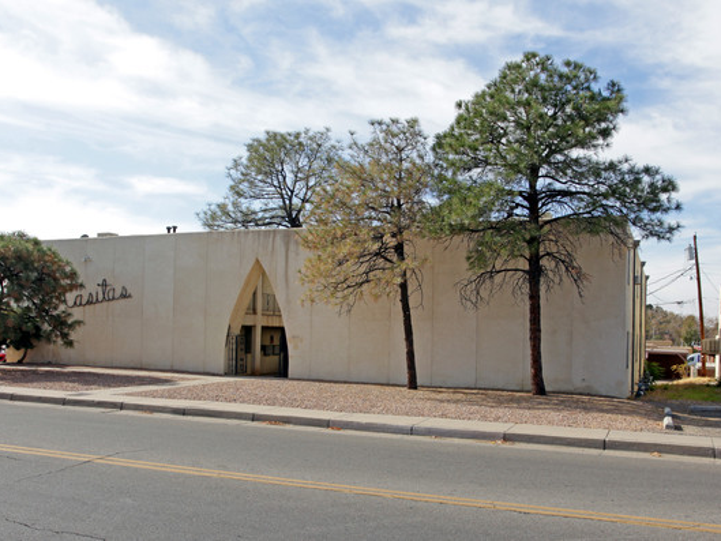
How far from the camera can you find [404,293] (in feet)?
67.4

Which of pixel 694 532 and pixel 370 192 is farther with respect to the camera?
pixel 370 192

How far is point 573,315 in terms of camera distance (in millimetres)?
21020

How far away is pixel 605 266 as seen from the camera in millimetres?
20701

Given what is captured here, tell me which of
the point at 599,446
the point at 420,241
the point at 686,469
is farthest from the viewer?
the point at 420,241

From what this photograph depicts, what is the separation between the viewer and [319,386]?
21363 millimetres

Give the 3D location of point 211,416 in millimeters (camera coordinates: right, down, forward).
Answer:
(-3147, 3089, 14844)

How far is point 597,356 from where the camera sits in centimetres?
2060

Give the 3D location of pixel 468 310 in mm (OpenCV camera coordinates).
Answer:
(3362, 1236, 22138)

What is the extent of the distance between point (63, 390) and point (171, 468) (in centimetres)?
1087

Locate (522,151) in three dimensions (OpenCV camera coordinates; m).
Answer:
(3.87, -2.83, 16.96)

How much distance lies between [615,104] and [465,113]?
142 inches

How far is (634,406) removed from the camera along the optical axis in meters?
17.5

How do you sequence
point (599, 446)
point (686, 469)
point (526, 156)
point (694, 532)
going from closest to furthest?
point (694, 532) → point (686, 469) → point (599, 446) → point (526, 156)

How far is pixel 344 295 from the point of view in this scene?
2090 cm

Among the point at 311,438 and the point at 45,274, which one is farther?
the point at 45,274

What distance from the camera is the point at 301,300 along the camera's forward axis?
68.2 feet

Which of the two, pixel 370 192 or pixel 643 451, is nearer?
pixel 643 451

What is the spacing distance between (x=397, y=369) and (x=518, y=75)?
10077mm

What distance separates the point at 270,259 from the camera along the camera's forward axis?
2495 centimetres

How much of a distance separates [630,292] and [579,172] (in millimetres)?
7891

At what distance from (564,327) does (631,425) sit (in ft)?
24.8

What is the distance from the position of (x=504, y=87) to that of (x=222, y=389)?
10913mm
